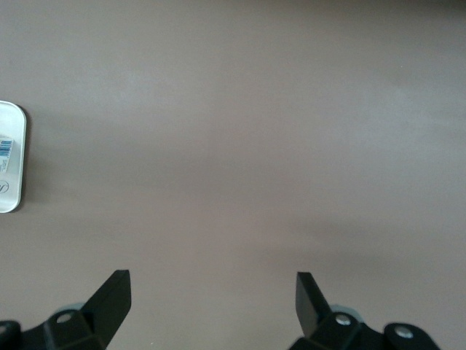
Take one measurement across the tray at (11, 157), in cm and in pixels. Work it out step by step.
Actual size ≈ 21.0 cm
Edge pixels: (13, 103), (13, 210)
Apparent size = 210 − 103 = 107 px
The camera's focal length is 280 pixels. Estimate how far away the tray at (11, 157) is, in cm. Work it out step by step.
Distance = focal length × actual size ÷ apparent size = 280 × 21.0 ÷ 107 = 55.0 cm
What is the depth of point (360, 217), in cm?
58.8
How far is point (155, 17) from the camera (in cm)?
53.2
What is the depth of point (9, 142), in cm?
54.5
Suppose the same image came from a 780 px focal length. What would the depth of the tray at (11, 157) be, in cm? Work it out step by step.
Distance = focal length × actual size ÷ apparent size = 780 × 21.0 ÷ 107 = 153.1 cm
